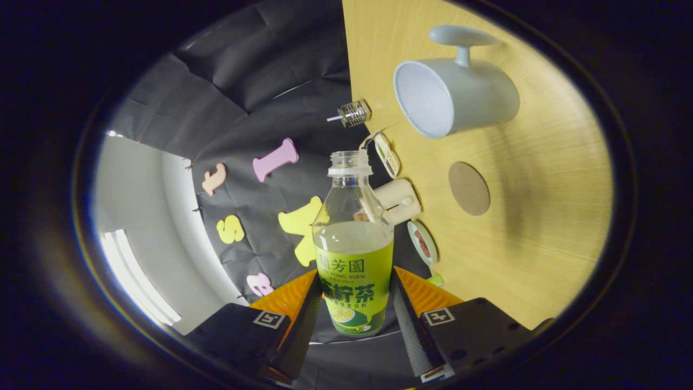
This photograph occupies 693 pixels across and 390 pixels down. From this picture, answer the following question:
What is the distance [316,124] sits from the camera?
79.3 centimetres

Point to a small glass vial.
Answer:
(353, 114)

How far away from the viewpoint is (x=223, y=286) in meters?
1.084

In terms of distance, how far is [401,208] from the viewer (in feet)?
1.677

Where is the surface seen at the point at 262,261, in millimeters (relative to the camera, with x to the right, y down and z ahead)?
(-557, 452, 916)

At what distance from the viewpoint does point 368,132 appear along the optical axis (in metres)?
0.769

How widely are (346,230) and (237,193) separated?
3.415ft

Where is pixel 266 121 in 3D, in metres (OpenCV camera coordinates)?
(-0.490, -0.513, 0.823)

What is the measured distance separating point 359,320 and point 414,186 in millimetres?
556

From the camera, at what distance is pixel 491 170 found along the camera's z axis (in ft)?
0.642

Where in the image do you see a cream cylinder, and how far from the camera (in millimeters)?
[399, 200], 497 millimeters

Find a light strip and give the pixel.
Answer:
(135, 271)

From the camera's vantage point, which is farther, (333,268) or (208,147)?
(208,147)

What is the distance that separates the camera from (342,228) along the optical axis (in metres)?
0.112

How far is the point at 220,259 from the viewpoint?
0.953 meters

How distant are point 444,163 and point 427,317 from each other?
1.167ft

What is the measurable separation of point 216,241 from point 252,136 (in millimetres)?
883

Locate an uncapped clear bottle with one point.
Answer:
(354,249)

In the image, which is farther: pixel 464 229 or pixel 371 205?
pixel 464 229

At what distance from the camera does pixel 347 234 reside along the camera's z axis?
11.0 centimetres

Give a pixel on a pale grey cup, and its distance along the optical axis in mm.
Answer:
(452,95), 88 mm

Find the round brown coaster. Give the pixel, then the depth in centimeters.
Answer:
[469, 188], 28.2 centimeters

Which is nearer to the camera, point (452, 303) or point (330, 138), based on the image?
point (452, 303)
